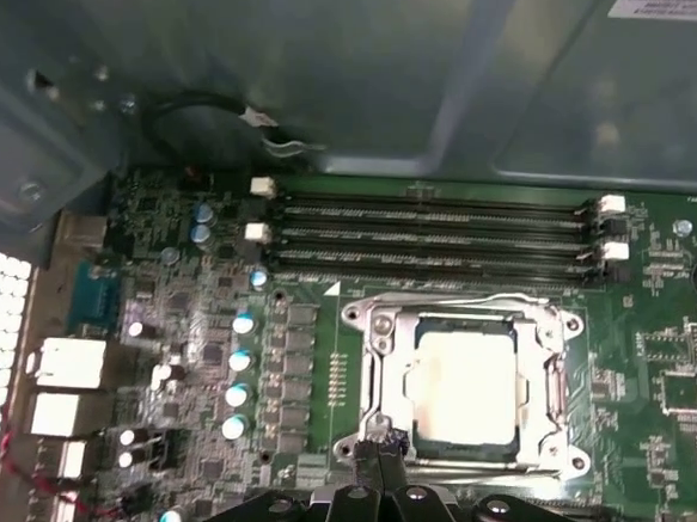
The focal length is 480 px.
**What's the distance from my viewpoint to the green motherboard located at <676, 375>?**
Looks like 19.8 cm.

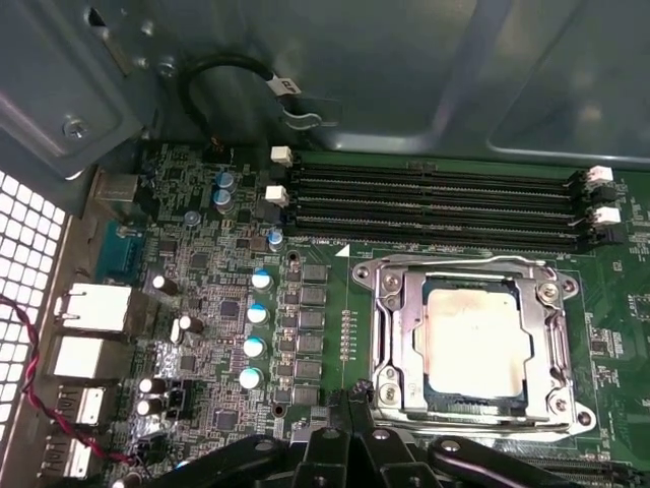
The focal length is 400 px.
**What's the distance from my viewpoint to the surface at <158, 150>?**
Looks like 20.5 cm.

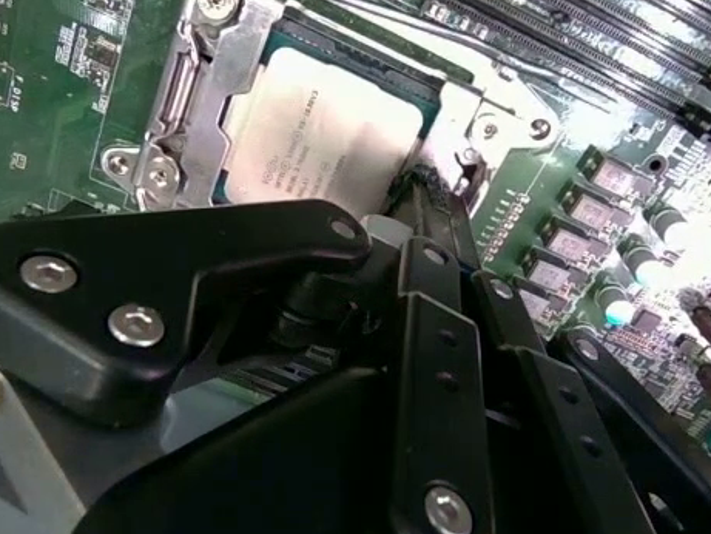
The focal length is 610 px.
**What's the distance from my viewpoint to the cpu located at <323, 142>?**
Looks like 14.9 cm.

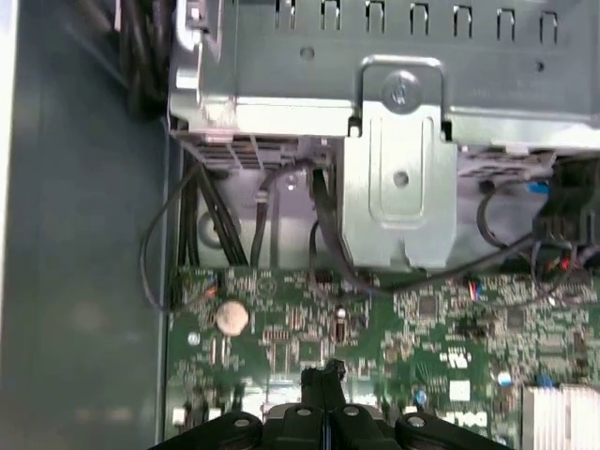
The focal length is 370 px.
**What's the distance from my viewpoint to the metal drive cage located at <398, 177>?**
Looks like 15.6 cm.

